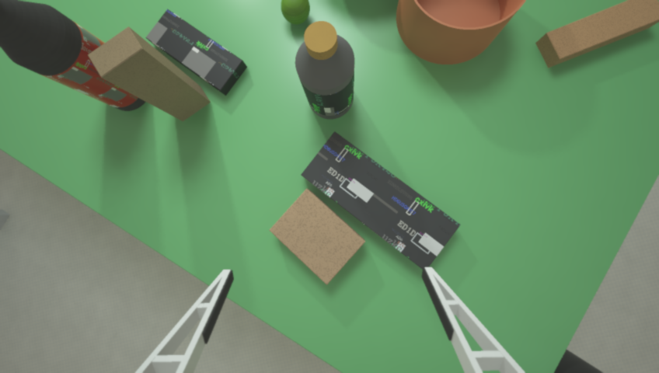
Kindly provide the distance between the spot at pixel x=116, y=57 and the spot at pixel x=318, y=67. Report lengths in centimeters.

19

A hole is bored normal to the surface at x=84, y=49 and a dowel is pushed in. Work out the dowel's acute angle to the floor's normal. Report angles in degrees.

90

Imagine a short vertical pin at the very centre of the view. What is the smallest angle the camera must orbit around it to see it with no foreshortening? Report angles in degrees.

83

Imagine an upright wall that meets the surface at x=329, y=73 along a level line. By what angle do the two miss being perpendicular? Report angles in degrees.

56

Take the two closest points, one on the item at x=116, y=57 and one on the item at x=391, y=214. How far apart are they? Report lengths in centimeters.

17

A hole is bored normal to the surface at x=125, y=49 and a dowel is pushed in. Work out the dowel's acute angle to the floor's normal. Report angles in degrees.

0

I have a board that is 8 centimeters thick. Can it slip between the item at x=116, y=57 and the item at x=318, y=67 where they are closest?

Yes

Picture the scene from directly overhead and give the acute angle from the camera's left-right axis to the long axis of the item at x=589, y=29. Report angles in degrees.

21

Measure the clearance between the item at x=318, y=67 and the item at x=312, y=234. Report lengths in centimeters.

10

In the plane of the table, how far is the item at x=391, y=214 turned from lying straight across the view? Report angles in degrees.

38

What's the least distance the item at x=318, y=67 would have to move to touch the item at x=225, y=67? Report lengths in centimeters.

10

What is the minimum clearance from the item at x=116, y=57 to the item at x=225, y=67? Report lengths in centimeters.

1

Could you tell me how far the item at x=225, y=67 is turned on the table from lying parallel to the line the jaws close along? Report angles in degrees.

36

